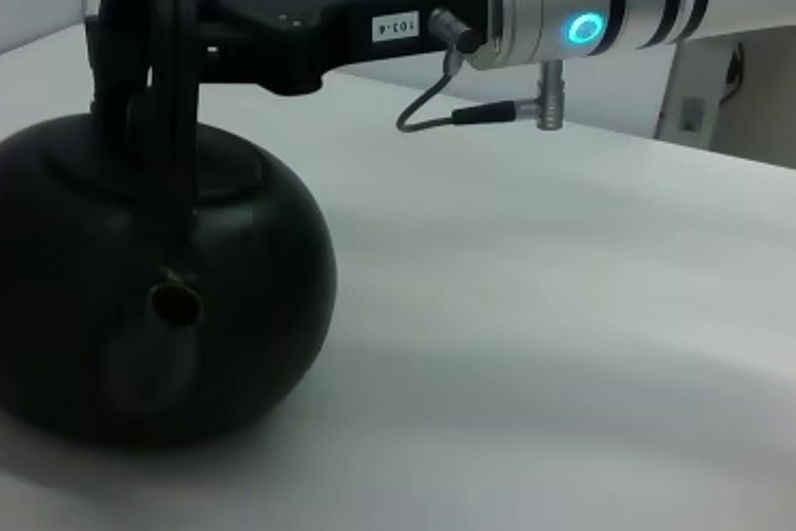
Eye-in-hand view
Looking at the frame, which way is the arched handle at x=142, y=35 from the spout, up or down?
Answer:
Up
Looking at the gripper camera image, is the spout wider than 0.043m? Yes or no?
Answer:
No
